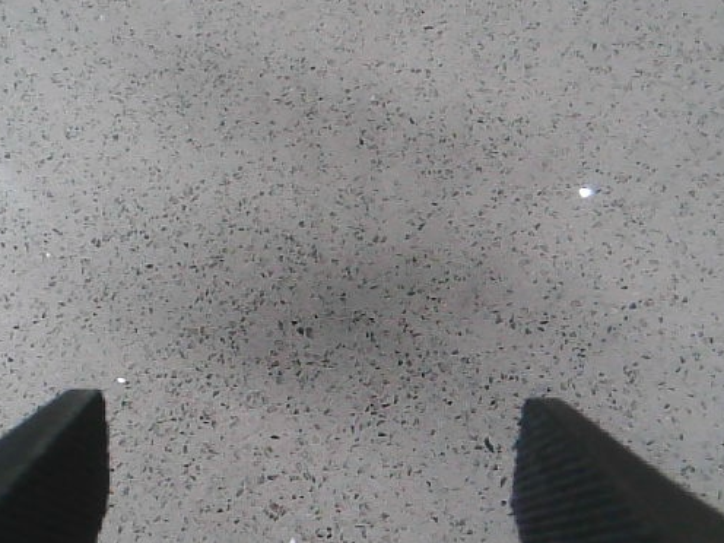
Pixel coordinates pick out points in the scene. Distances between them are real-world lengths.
- Tell me how far it is between pixel (x=534, y=97) and pixel (x=494, y=489).
- approx. 176 mm
- Camera-to-pixel (x=494, y=489) range?
- approx. 273 mm
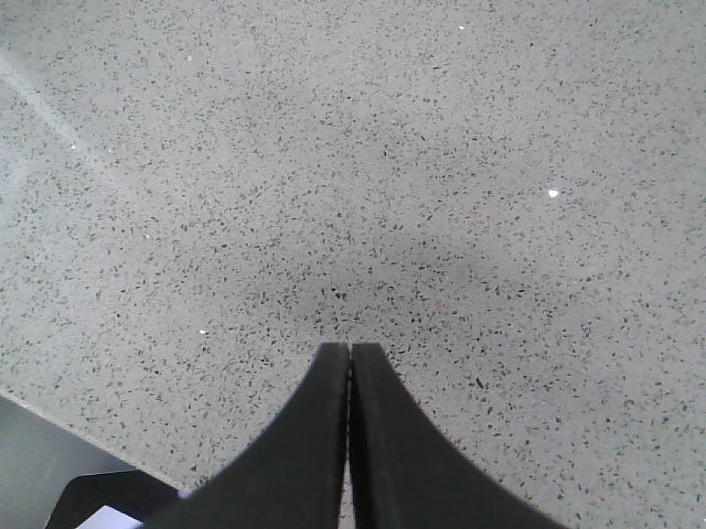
- Tell me how far it is between pixel (x=60, y=337) and pixel (x=613, y=274).
- approx. 300 mm
- Camera-to-pixel (x=483, y=248) range?
- approx. 302 mm
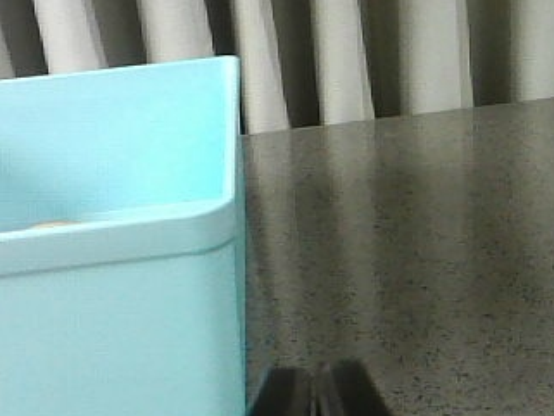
- Tell me how far it is between pixel (x=190, y=161) and pixel (x=68, y=323).
- approx. 311 mm
- Camera-to-pixel (x=477, y=259) range?
- approx. 466 mm
